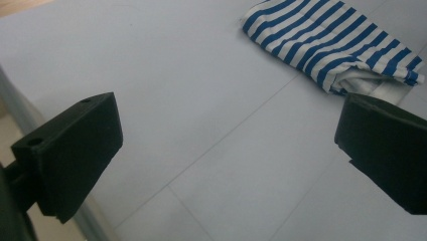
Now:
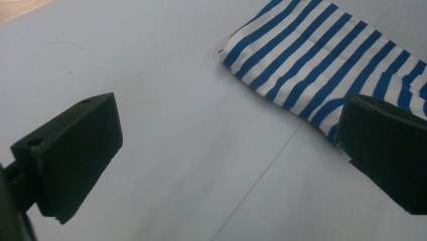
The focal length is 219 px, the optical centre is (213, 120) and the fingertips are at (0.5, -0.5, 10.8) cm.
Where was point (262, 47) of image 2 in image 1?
[273, 19]
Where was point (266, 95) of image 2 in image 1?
[272, 51]
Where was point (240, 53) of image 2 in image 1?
[256, 19]
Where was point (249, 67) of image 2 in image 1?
[262, 29]
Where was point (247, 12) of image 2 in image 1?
out of view
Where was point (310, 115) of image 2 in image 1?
[304, 66]
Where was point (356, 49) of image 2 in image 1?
[345, 28]
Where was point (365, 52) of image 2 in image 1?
[352, 31]
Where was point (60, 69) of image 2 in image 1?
[123, 22]
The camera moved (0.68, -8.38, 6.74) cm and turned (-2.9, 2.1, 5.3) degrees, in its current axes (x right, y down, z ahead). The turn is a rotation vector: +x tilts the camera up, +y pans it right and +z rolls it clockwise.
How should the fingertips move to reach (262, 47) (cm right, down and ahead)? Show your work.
In image 1: (273, 19)
Lens distortion: small
Corrected for the turn = (273, 19) rotated by (2.9, -2.1, -5.3) degrees = (256, 1)
Shift in y = 1 - 47 = -46 px
Pixels from centre = 1 - 120 = -119 px
Depth = (focal length * move down - pixels from centre * move ahead) / shift = (219 * (-8.38) - (-119) * 6.74) / (-46) = (-1835.22 - (-802.06)) / (-46) = -1033.16 / (-46) = 22.5 cm
Right of the camera = (x - centre x) * depth / focal length = (262 - 213) * 22.5 / 219 = 5.0 cm
Down from the camera = (y - centre y) * depth / focal length = (47 - 120) * 22.5 / 219 = -7.5 cm
From the fingertips = (right, down, depth) - fingertips = (5.0, -7.5, 22.5) - (0.5, -0.5, 10.8) = (4.5, -7.0, 11.7) cm
Between the fingers? no
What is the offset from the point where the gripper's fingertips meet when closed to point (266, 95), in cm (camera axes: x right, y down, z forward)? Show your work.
In image 1: (272, 51)
Lens distortion: small
Corrected for the turn = (272, 51) rotated by (2.9, -2.1, -5.3) degrees = (257, 34)
Shift in y = 34 - 95 = -61 px
Pixels from centre = 34 - 120 = -86 px
Depth = (focal length * move down - pixels from centre * move ahead) / shift = (219 * (-8.38) - (-86) * 6.74) / (-61) = (-1835.22 - (-579.64)) / (-61) = -1255.58 / (-61) = 20.6 cm
Right of the camera = (x - centre x) * depth / focal length = (266 - 213) * 20.6 / 219 = 5.0 cm
Down from the camera = (y - centre y) * depth / focal length = (95 - 120) * 20.6 / 219 = -2.4 cm
From the fingertips = (right, down, depth) - fingertips = (5.0, -2.4, 20.6) - (0.5, -0.5, 10.8) = (4.5, -1.9, 9.8) cm
Between the fingers? no
